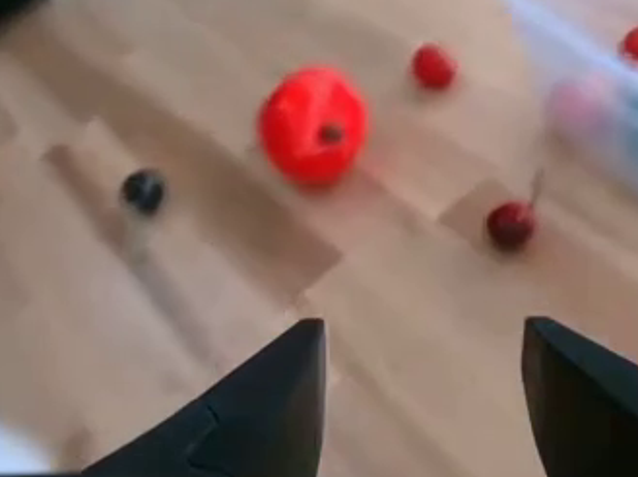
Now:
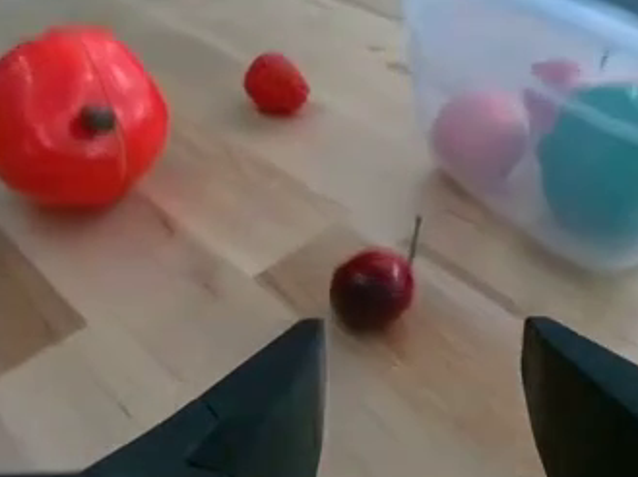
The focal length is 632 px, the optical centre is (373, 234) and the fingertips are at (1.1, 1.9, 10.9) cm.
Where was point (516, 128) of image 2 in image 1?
[599, 116]
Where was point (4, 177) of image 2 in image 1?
[279, 167]
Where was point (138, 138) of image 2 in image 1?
[353, 137]
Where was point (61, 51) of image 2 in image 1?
[305, 91]
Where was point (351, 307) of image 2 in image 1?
[497, 238]
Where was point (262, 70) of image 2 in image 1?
[422, 59]
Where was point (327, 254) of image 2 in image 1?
[481, 201]
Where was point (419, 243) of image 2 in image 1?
[541, 187]
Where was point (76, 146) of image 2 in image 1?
[319, 149]
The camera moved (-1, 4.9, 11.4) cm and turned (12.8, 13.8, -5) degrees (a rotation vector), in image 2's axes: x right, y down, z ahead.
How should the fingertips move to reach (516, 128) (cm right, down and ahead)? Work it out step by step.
Same point in image 1: (599, 116)
Lens distortion: small
Without the rotation = (599, 116) rotated by (-12.8, -13.8, 5) degrees = (439, 274)
Disparity in y = 274 - 128 = 146 px
Pixels from centre = 274 - 234 = 40 px
Depth = (focal length · move down - pixels from centre · move ahead) / disparity = (632 · 4.9 - 40 · 11.4) / 146 = (3096.8 - 456) / 146 = 2640.8 / 146 = 18.1 cm
Right of the camera = (x - centre x) · depth / focal length = (516 - 373) · 18.1 / 632 = 4.1 cm
Down from the camera = (y - centre y) · depth / focal length = (128 - 234) · 18.1 / 632 = -3.0 cm
From the fingertips = (right, down, depth) - fingertips = (4.1, -3.0, 18.1) - (1.1, 1.9, 10.9) = (3.0, -4.9, 7.2) cm
Would closing now pinch that exact spot? no
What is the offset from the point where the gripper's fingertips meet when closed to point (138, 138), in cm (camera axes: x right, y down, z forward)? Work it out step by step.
Same point in image 1: (353, 137)
Lens distortion: small
Without the rotation = (353, 137) rotated by (-12.8, -13.8, 5) degrees = (200, 270)
Disparity in y = 270 - 138 = 132 px
Pixels from centre = 270 - 234 = 36 px
Depth = (focal length · move down - pixels from centre · move ahead) / disparity = (632 · 4.9 - 36 · 11.4) / 132 = (3096.8 - 410.4) / 132 = 2686.4 / 132 = 20.4 cm
Right of the camera = (x - centre x) · depth / focal length = (138 - 373) · 20.4 / 632 = -7.6 cm
Down from the camera = (y - centre y) · depth / focal length = (138 - 234) · 20.4 / 632 = -3.1 cm
From the fingertips = (right, down, depth) - fingertips = (-7.6, -3.1, 20.4) - (1.1, 1.9, 10.9) = (-8.7, -5.0, 9.5) cm
Would closing now pinch that exact spot? no
